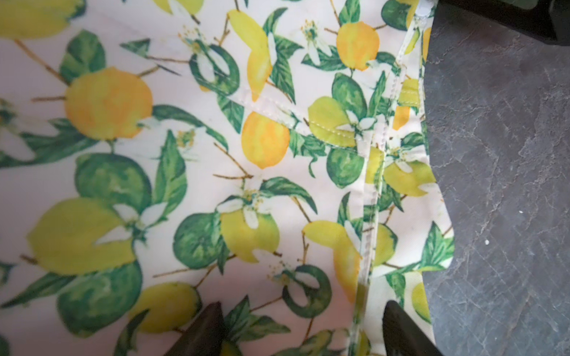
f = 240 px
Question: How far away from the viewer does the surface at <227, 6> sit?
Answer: 103 millimeters

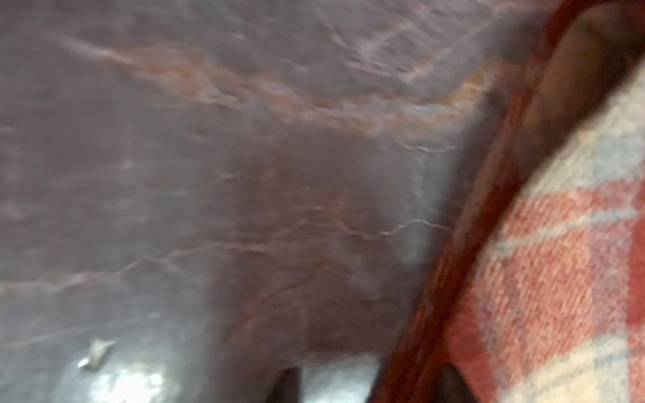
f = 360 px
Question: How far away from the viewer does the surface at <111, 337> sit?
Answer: 96 millimeters

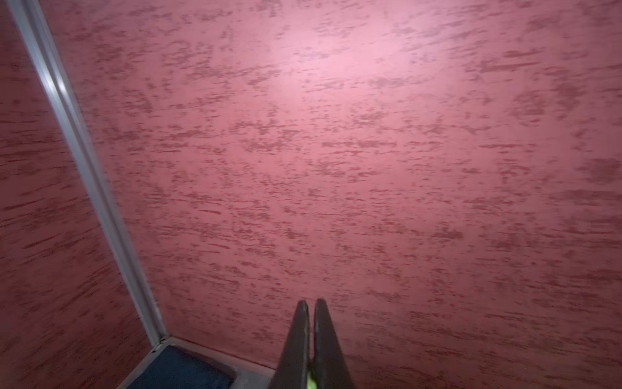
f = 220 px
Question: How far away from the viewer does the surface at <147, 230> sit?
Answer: 620 millimeters

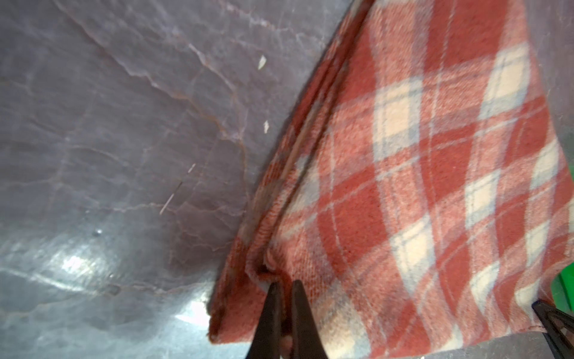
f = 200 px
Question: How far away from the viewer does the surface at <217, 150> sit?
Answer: 97 millimeters

